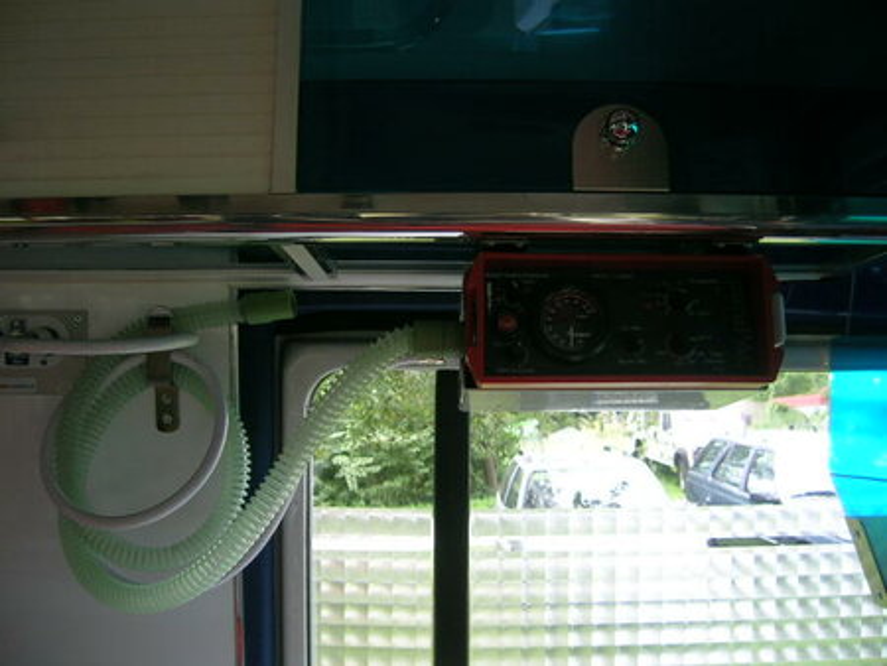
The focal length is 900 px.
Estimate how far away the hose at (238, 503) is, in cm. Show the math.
Endpoints: (414, 322), (130, 611)
True size ≈ 34.9 cm
Apparent size = √((414 − 130)² + (611 − 322)²) = 405 px
Distance from the camera = focal length × true size / apparent size = 900 × 34.9 / 405 = 77.6 cm
